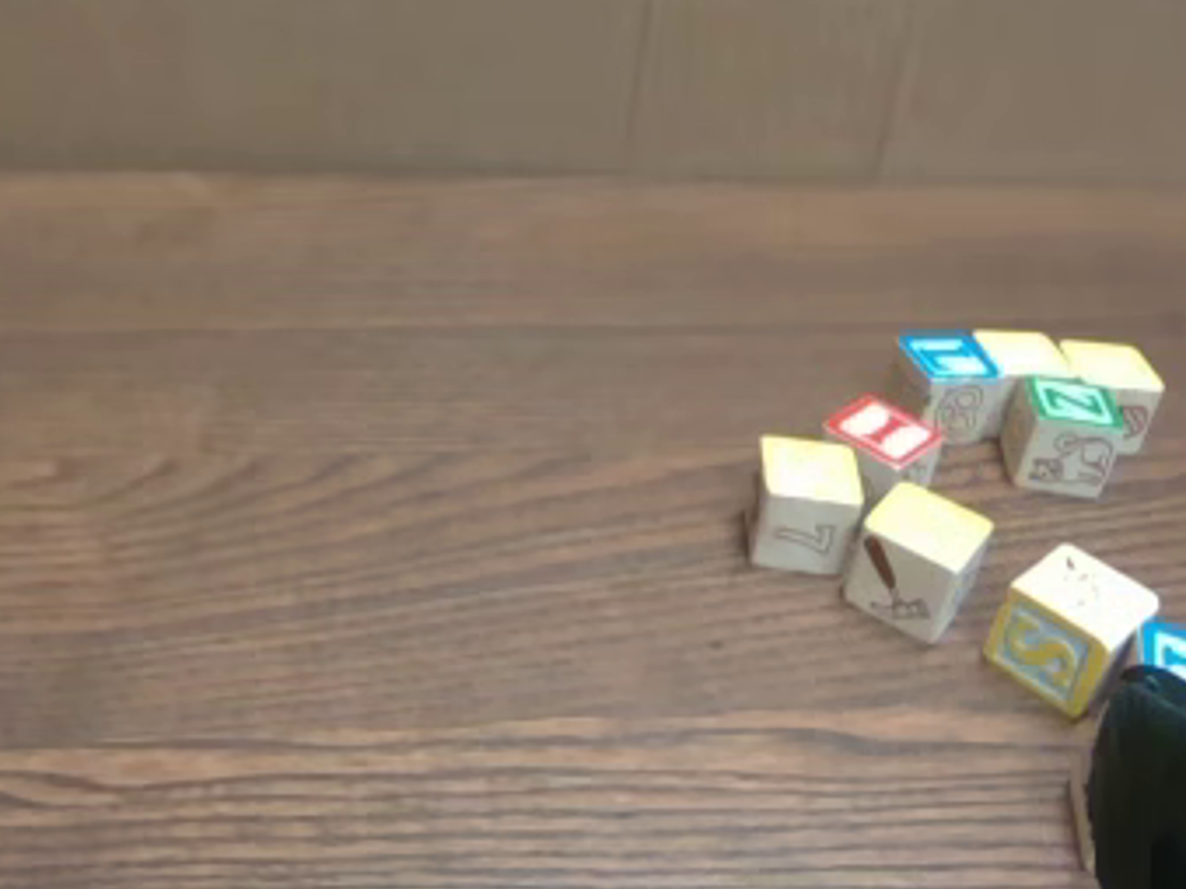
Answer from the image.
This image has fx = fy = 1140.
Dragging the small wooden block seen at (x=918, y=554) to the right in the image: away from the centre or toward the centre?
(A) away from the centre (B) toward the centre
Answer: (A)
One statement says the small wooden block seen at (x=918, y=554) is right of the image centre; another says it is left. Which should be rejected, the first or the second?
(A) the second (B) the first
Answer: (A)
